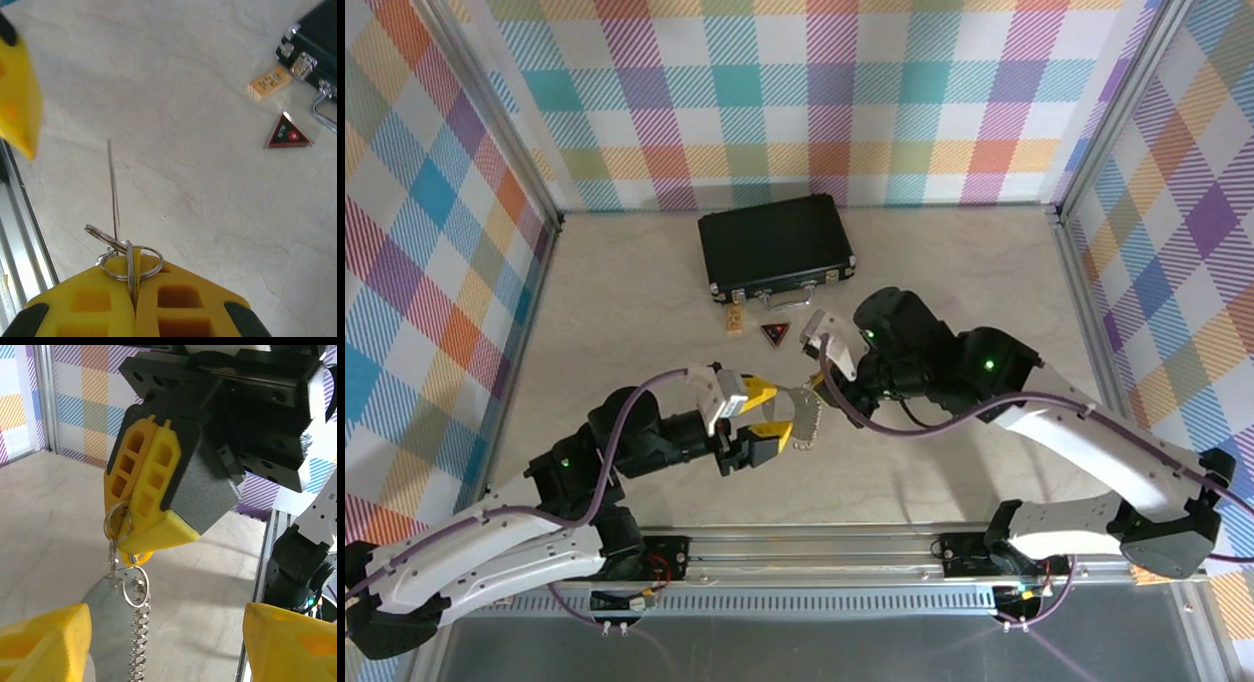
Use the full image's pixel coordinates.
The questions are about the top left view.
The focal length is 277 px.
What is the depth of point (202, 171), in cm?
39.6
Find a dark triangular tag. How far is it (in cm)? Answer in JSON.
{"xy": [288, 131], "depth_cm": 39.7}
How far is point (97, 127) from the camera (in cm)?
43.5
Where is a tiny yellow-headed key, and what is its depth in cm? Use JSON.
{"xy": [271, 81], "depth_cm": 41.8}
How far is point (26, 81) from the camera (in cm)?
9.9
